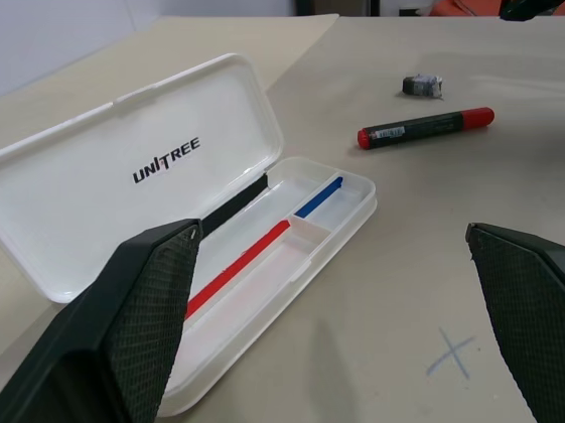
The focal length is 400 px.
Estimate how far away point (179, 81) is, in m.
0.234
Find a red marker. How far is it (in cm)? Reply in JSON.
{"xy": [425, 129], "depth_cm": 33.7}
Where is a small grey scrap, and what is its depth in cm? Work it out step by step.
Pixel: (422, 85)
Edge pixels: (403, 84), (441, 87)
Span in the image = sqrt((441 - 403)^2 + (87 - 84)^2) = 38 px
True span: about 3.9 cm
Distance from the camera = focal length * true span / span in the image = 400 * 3.9 / 38 = 41.1 cm
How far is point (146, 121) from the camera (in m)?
0.222
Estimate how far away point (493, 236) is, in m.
0.092
